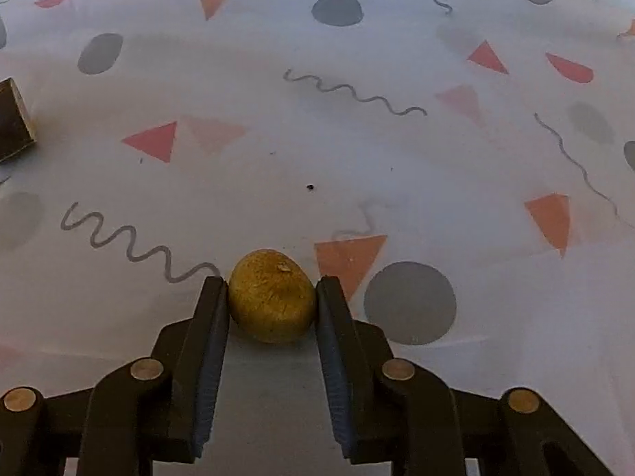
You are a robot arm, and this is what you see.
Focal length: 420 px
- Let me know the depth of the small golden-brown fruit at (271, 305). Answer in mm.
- Approximately 107 millimetres.
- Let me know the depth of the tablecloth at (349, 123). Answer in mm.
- Approximately 177 millimetres.
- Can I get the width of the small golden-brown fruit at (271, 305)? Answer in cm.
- The small golden-brown fruit at (271, 305): about 2.4 centimetres.
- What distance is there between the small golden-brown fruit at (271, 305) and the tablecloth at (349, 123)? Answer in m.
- I get 0.096 metres.
